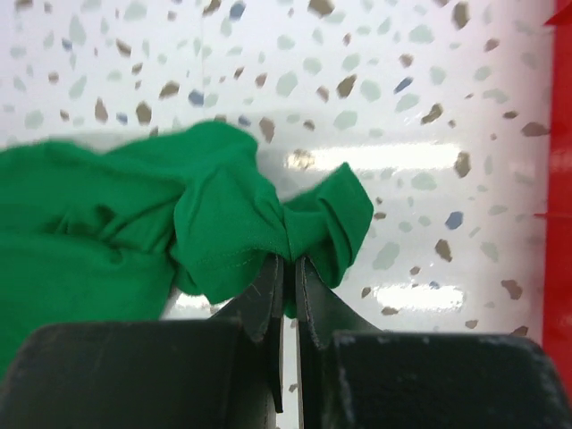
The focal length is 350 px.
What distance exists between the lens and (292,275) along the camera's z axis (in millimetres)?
133

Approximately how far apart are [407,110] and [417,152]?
3.5 centimetres

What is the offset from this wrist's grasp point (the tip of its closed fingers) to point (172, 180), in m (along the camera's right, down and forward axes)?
(-0.085, -0.047, 0.102)

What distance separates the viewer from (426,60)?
0.927 ft

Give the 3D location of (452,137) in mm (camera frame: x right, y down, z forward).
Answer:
(129, -67, 283)

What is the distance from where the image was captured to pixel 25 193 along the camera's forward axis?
290mm

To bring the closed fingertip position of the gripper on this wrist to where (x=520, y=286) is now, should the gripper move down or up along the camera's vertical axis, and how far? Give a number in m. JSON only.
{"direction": "down", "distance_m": 0.036}

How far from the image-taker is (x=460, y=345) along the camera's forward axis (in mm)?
32

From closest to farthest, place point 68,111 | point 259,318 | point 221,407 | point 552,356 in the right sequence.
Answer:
point 221,407 < point 259,318 < point 552,356 < point 68,111

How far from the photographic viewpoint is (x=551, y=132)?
27.1 centimetres

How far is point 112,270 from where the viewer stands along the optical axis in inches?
10.68

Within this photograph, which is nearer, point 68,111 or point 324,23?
point 324,23

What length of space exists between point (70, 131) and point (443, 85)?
32.6 cm

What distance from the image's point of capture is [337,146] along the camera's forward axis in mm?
292

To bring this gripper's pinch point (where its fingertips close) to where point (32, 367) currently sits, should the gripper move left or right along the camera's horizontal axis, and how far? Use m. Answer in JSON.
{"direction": "left", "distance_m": 0.022}

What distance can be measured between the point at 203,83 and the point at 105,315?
208mm

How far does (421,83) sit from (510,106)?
0.073 metres

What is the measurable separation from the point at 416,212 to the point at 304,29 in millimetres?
178

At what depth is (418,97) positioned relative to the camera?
28.4cm

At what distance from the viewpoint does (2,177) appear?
0.295 meters

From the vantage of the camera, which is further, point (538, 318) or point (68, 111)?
point (68, 111)

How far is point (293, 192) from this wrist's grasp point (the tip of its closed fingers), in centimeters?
15.3

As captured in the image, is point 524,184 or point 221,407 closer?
point 221,407

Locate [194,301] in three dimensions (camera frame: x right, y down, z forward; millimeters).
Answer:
(-87, 72, 309)

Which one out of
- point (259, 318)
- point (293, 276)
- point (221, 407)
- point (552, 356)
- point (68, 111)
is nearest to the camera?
point (221, 407)

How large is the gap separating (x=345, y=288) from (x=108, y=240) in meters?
0.196

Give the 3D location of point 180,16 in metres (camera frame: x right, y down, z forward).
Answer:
(-0.098, -0.176, 0.301)
